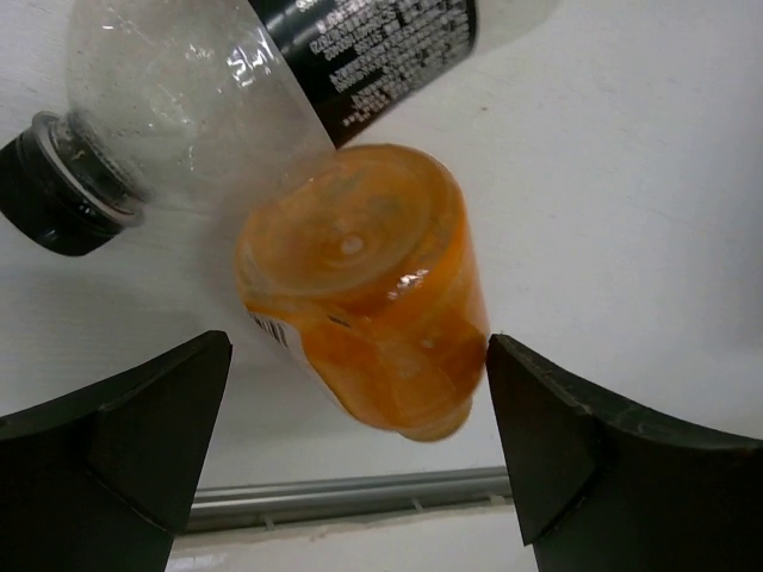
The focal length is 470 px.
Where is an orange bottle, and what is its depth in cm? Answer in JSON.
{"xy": [358, 286], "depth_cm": 10.6}
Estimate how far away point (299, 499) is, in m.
0.24
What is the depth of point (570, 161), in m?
0.19
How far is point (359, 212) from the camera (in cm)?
12.4
